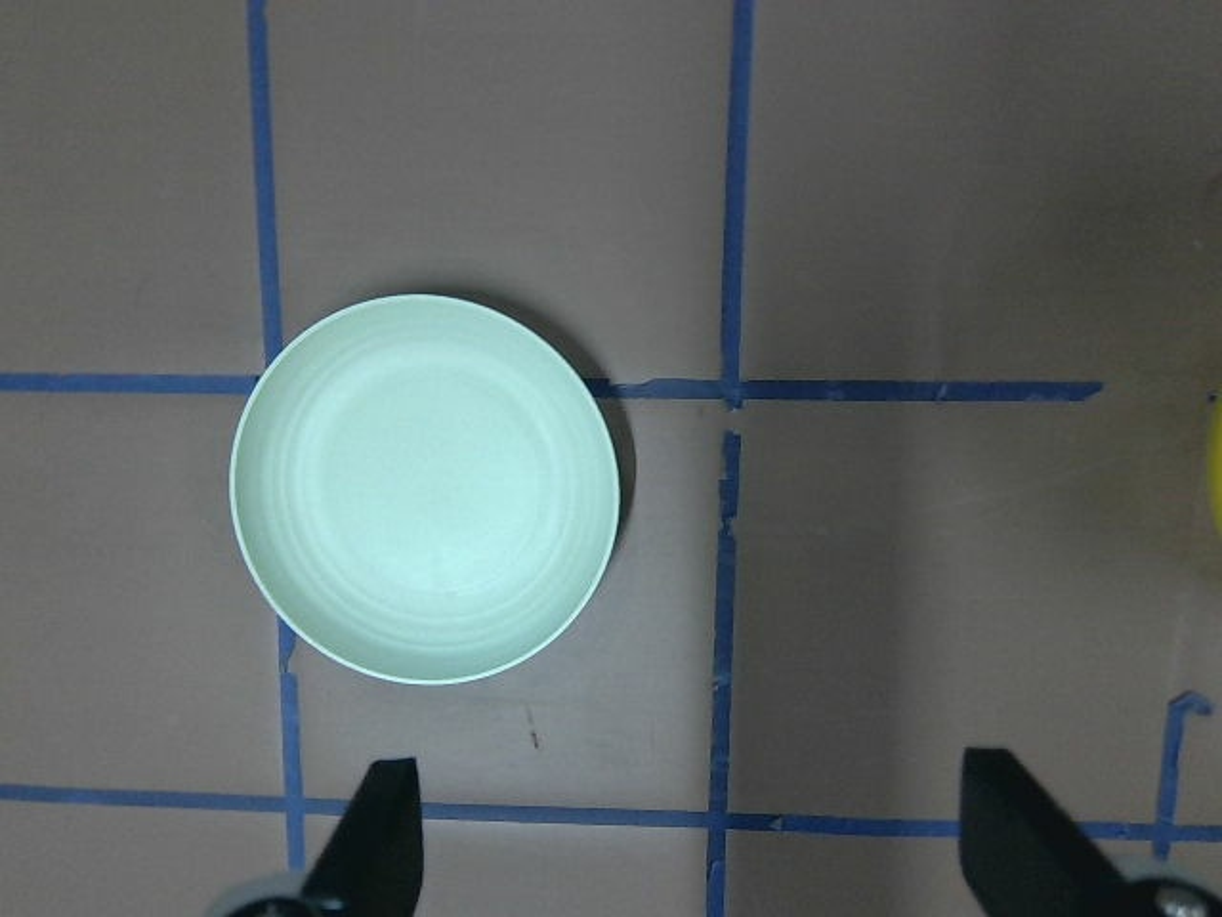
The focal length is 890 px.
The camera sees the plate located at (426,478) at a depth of 47 centimetres.
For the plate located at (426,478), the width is 20 centimetres.
